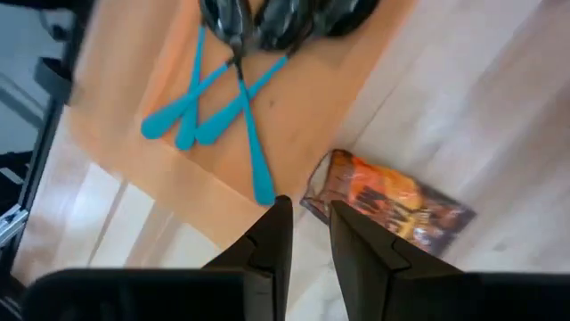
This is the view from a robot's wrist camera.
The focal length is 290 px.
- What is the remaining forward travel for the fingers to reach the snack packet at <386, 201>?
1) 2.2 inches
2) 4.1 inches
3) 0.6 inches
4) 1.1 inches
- 2
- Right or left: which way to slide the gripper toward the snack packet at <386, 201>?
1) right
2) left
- 1
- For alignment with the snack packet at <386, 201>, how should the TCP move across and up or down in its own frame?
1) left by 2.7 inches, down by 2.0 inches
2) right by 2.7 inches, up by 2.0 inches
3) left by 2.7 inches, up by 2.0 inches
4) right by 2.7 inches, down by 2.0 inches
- 4
